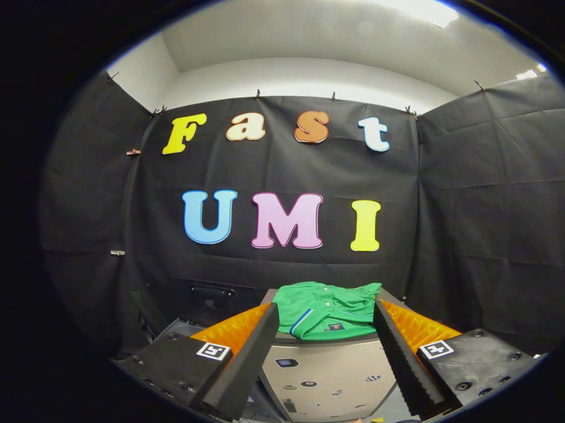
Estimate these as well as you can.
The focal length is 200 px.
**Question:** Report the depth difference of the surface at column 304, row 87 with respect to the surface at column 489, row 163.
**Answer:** Around 691 millimetres deeper.

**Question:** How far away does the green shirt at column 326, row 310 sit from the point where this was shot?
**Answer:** Depth: 374 millimetres.

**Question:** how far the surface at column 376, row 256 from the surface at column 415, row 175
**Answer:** Approximately 608 millimetres.

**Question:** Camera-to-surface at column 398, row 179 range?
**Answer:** Somewhere near 979 millimetres.

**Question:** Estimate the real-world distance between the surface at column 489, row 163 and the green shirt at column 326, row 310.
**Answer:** The distance is about 905 millimetres.

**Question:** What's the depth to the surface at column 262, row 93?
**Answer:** Depth: 1146 millimetres.

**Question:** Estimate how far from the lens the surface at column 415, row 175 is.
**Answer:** Somewhere near 965 millimetres.

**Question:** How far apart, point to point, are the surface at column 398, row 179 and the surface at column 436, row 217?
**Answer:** Close to 339 millimetres.

